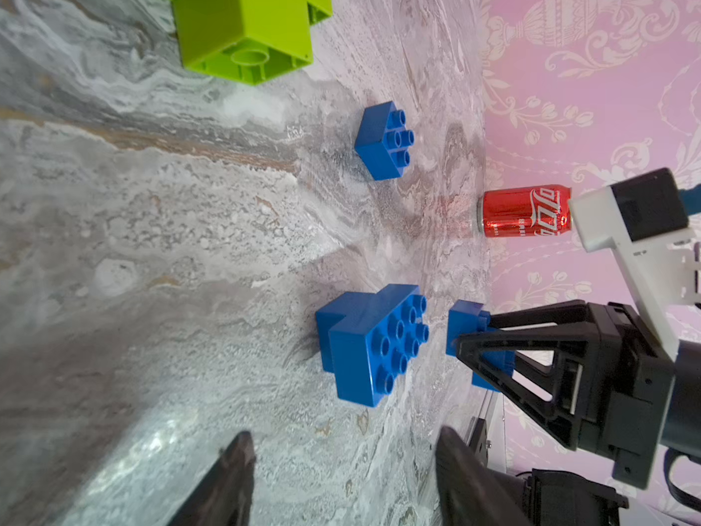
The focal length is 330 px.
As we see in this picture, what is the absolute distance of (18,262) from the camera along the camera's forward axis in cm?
7.7

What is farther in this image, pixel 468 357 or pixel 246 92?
pixel 468 357

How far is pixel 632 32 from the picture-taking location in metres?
0.483

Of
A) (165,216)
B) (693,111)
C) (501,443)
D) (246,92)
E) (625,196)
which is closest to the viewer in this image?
(165,216)

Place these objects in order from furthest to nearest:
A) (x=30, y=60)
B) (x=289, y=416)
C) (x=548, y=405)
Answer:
(x=548, y=405) → (x=289, y=416) → (x=30, y=60)

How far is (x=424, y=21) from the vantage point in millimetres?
304

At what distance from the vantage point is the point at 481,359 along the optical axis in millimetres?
229

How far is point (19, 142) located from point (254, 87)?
82 millimetres

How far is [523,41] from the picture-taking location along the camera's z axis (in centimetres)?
55.0

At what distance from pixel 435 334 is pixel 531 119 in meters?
0.439

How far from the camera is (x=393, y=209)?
0.826 feet

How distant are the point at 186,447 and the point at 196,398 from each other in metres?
0.014

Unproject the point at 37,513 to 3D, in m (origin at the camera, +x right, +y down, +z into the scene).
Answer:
(-0.075, 0.056, 0.081)

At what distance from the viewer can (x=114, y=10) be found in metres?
0.092

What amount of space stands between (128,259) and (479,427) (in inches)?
20.34

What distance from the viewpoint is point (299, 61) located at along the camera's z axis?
0.391 feet

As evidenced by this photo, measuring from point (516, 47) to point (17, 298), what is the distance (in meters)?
0.690

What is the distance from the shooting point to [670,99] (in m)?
0.481

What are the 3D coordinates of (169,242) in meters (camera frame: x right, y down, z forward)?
(-0.058, -0.006, 0.107)

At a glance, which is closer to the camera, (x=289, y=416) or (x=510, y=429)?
(x=289, y=416)

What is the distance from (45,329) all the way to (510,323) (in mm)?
256

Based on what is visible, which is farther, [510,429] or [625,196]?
[510,429]

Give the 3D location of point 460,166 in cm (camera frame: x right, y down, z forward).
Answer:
(13.8, -11.3, 41.8)
